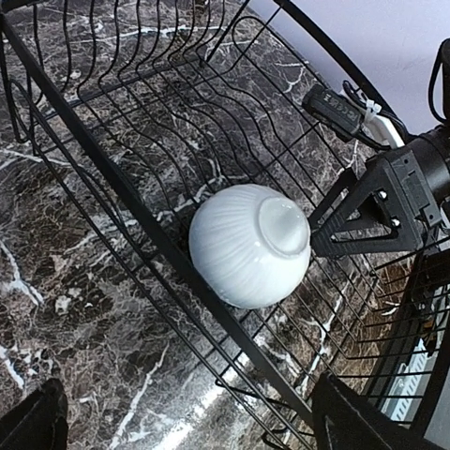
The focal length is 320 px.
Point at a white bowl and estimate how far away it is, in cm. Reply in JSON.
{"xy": [250, 232], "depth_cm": 24.2}
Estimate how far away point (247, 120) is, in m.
0.41
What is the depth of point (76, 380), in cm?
23.2
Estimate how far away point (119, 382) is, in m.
0.24
